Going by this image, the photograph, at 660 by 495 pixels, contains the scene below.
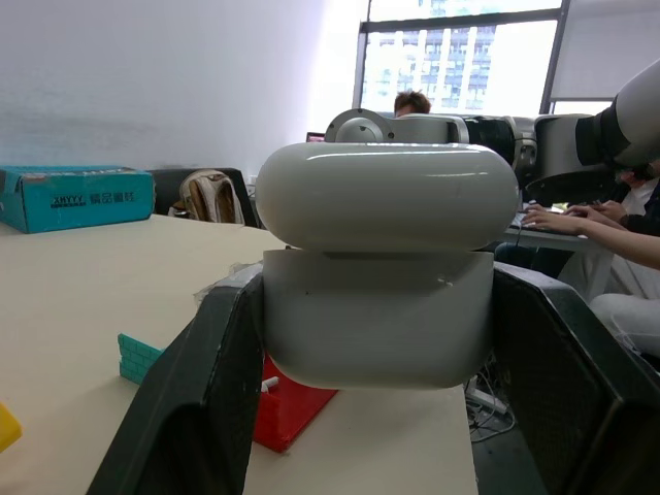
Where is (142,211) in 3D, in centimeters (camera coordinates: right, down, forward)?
(-38.8, -8.4, 84.0)

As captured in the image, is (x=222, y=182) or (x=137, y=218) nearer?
(x=137, y=218)

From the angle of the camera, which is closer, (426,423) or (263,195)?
(263,195)

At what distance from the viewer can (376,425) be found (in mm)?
286

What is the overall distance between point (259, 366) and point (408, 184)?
0.158 ft

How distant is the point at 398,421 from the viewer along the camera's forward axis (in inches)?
11.50

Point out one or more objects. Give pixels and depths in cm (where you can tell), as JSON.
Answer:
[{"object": "desk", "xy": [549, 239]}, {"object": "case", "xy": [387, 270], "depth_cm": 8.6}]

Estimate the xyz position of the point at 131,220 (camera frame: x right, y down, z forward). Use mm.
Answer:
(-404, -66, 823)

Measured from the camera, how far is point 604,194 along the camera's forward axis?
0.338 meters

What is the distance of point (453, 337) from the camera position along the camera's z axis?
0.084 metres

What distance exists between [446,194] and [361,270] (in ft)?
0.078

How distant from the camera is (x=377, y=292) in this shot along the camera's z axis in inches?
3.40

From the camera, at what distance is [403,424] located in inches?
11.39

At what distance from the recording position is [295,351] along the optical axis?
0.287 ft

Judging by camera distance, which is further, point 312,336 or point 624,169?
point 624,169

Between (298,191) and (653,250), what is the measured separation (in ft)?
3.690

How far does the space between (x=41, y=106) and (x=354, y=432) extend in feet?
2.943

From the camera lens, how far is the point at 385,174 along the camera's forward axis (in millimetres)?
77
